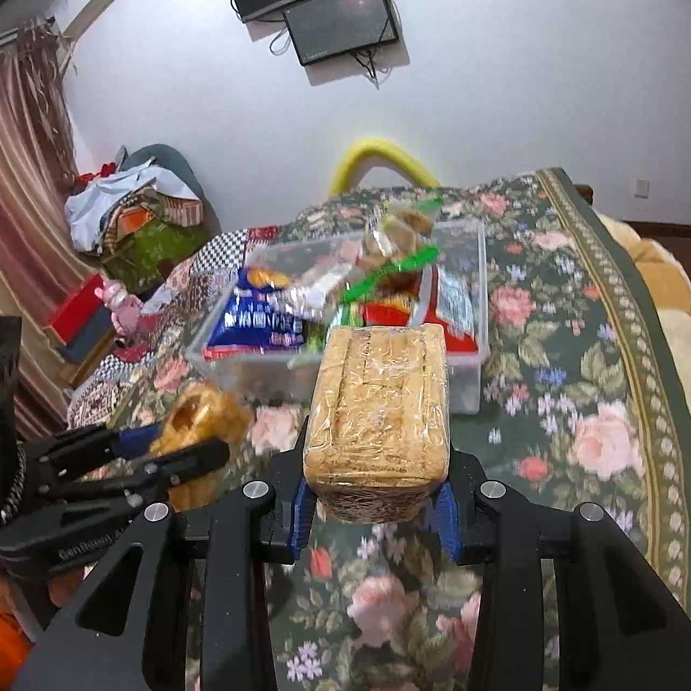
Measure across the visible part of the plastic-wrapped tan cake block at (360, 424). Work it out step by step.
True size ≈ 3.9 cm
Edges: (308, 426), (448, 423)
Size in pixels = √((448 − 308)² + (426 − 423)²) = 140 px
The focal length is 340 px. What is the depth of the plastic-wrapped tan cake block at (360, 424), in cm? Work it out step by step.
Depth = focal length × true size ÷ size in pixels = 340 × 3.9 ÷ 140 = 9.5 cm
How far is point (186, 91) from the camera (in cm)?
105.9
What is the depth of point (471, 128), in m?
1.108
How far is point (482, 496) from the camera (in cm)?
7.4
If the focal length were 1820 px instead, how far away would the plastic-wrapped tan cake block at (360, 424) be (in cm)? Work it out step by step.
Depth = focal length × true size ÷ size in pixels = 1820 × 3.9 ÷ 140 = 50.7 cm
